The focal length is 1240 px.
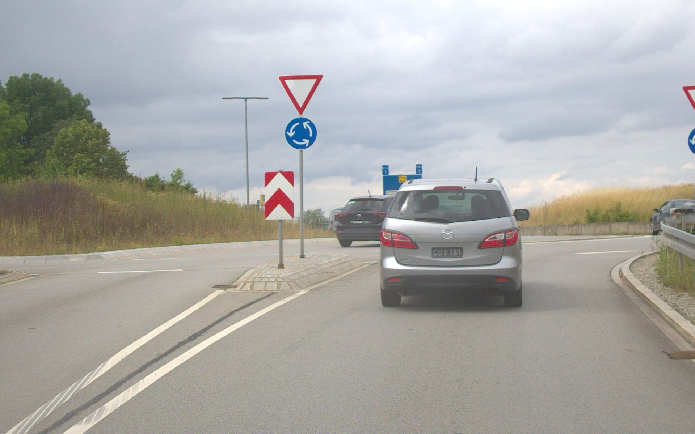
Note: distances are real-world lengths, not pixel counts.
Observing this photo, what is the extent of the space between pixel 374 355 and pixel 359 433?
12.1ft

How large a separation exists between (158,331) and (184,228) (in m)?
29.8

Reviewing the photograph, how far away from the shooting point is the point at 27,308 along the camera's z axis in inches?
638

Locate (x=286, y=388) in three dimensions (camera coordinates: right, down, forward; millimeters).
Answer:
(-459, 1367, 9700)

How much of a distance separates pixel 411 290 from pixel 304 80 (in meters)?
8.58

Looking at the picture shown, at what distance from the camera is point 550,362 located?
36.9 feet

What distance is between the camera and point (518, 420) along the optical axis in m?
8.37

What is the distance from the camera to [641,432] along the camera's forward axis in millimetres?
7887

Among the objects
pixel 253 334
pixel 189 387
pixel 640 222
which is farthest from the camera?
pixel 640 222

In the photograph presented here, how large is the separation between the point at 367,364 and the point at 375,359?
1.16 ft

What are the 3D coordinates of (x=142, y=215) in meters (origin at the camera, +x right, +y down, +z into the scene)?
(-7.02, 0.11, 42.98)

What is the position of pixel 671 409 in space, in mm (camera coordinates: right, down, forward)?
(2307, 1386, 8774)

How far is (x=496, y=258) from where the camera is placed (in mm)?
14311

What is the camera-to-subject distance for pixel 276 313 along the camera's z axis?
605 inches

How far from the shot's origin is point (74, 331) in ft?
44.1

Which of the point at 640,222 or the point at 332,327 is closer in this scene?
the point at 332,327

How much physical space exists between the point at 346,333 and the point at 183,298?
5048 millimetres

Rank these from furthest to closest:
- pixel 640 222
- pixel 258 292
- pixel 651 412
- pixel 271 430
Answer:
pixel 640 222, pixel 258 292, pixel 651 412, pixel 271 430

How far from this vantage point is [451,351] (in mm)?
11796

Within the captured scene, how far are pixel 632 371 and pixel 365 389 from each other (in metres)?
2.41

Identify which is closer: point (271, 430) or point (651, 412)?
point (271, 430)

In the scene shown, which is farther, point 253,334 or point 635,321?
point 635,321

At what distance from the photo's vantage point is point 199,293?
723 inches
